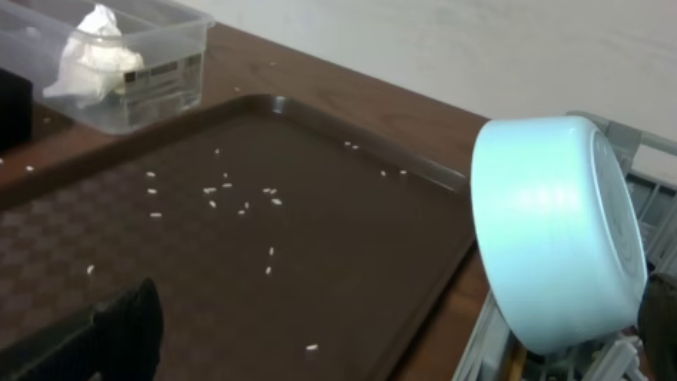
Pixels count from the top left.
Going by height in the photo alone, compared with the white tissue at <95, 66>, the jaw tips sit lower.
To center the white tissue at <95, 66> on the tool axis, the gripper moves 10.2 in left and 1.1 in down.
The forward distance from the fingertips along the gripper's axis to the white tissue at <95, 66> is 12.0 in.
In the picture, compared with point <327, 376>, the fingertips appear higher.
